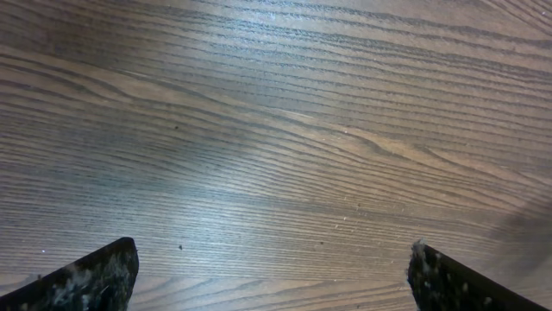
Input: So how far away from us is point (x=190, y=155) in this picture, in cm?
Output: ~20.1 cm
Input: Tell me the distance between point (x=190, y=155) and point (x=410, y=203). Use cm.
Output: ~21.8 cm
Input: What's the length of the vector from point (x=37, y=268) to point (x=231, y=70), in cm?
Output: ~20.3 cm
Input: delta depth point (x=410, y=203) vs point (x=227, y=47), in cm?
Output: ~10.2 cm
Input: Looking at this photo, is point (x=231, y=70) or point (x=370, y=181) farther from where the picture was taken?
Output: point (x=370, y=181)
